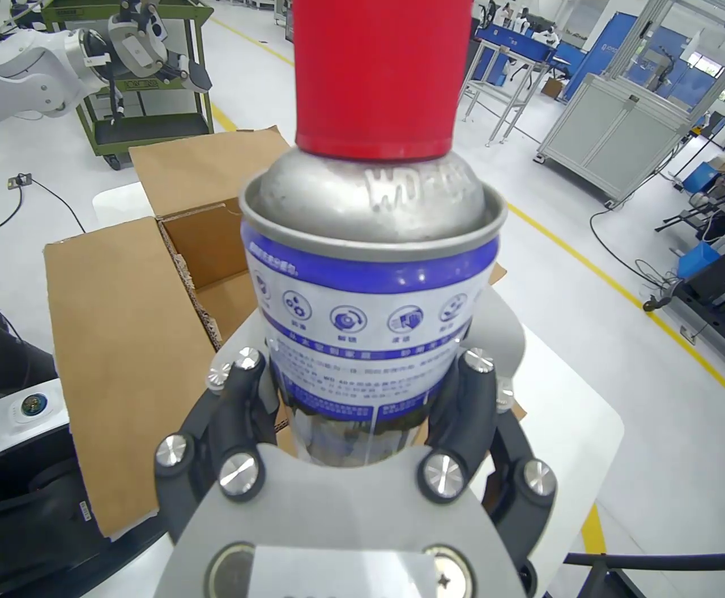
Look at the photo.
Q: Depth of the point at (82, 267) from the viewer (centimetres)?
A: 27.0 centimetres
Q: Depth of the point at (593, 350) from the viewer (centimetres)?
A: 140.0 centimetres
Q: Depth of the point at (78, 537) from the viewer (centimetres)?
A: 46.0 centimetres
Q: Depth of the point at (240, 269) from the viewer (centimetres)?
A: 48.1 centimetres
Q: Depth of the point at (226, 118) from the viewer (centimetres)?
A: 202.7 centimetres
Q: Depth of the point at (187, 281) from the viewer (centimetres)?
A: 29.2 centimetres
